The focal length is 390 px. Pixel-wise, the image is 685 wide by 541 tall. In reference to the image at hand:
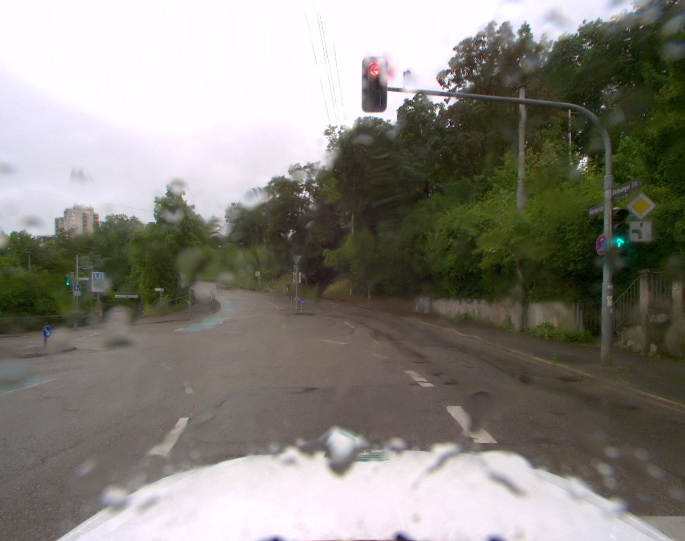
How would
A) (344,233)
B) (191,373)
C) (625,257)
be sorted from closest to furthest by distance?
(191,373) → (625,257) → (344,233)

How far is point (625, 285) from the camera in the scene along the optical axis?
11.7 meters

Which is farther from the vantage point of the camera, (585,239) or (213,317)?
(213,317)

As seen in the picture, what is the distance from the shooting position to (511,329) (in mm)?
15305

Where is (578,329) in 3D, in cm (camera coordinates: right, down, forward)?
(715, 177, 1169)

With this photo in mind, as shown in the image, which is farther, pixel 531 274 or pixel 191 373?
pixel 531 274

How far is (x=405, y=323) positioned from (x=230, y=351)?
10827 mm

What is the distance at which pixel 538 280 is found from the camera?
1390 centimetres

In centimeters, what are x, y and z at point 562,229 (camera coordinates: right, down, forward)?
(673, -122, 1204)

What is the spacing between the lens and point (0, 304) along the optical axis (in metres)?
23.4

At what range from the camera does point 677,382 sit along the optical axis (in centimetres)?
638

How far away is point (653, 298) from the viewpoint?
9.16 meters

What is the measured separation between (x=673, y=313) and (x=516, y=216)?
591 cm

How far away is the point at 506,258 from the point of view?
51.0ft

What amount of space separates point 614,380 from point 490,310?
11.8 meters

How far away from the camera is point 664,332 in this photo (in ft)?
28.5

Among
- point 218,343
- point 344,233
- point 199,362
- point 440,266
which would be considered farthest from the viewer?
point 344,233

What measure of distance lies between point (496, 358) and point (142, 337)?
1465 cm

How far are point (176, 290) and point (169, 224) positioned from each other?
6261 mm

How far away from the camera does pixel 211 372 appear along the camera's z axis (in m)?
8.40

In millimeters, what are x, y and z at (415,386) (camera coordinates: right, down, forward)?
(1275, 2002, 6711)

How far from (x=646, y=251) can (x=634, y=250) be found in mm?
274
